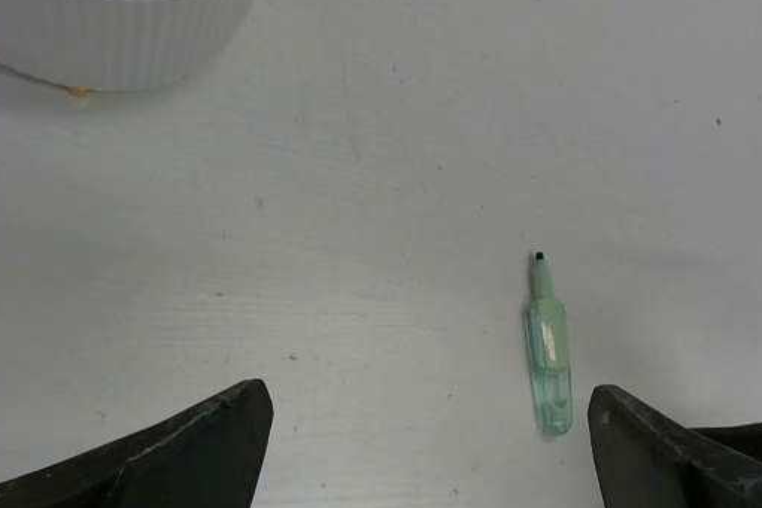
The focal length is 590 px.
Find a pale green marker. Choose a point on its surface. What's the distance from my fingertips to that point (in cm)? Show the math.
Where the fingertips would meet: at (427, 396), depth ≈ 14.9 cm
Pale green marker: at (546, 332), depth ≈ 37.1 cm
Forward = object depth − fingertip depth = 37.1 − 14.9 = 22.2 cm
Right of the fingertips ≈ 6.7 cm
Down from the fingertips ≈ -1.5 cm
Total distance = √(forward² + right² + down²) = √(22.2² + 6.7² + (-1.5)²) = 23.2 cm
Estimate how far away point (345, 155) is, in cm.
32.6
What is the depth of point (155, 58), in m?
0.236
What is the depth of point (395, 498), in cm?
32.2
